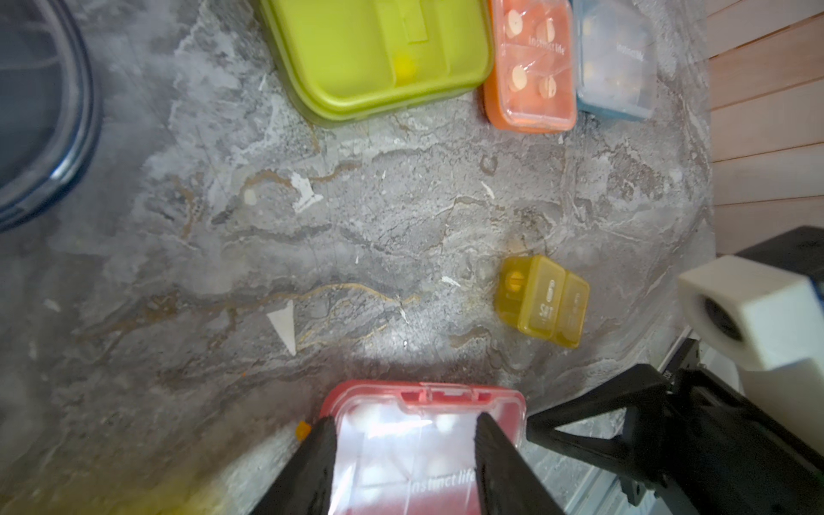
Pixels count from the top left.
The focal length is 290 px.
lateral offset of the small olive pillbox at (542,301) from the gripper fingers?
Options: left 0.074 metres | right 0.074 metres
right 0.074 metres
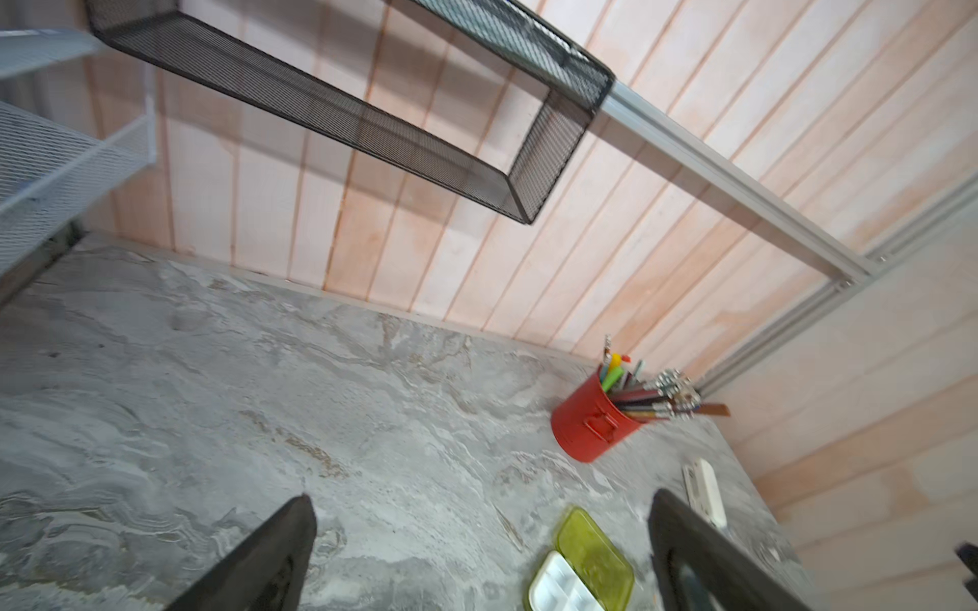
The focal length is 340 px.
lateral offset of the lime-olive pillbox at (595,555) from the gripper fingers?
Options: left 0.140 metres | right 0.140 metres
right 0.140 metres
